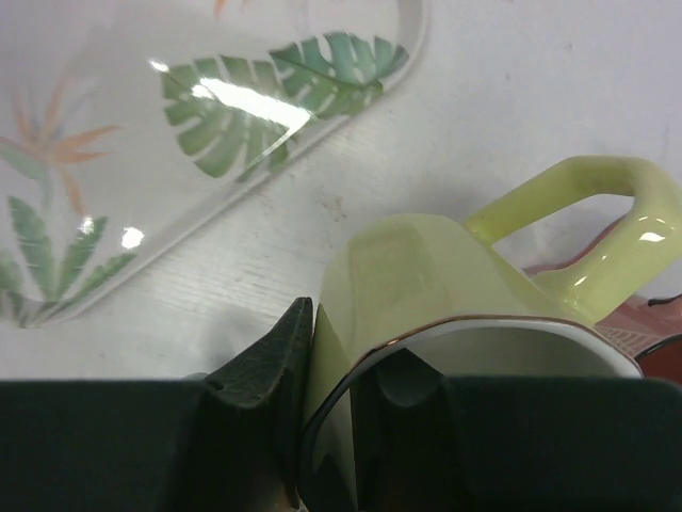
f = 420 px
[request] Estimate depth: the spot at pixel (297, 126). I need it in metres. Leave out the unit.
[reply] 0.239
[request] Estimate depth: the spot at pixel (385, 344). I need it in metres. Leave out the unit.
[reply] 0.092
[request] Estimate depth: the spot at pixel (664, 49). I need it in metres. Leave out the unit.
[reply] 0.244
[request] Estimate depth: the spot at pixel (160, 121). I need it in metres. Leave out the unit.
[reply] 0.233
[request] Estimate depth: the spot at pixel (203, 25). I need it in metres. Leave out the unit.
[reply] 0.224
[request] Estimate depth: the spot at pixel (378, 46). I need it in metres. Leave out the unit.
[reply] 0.233
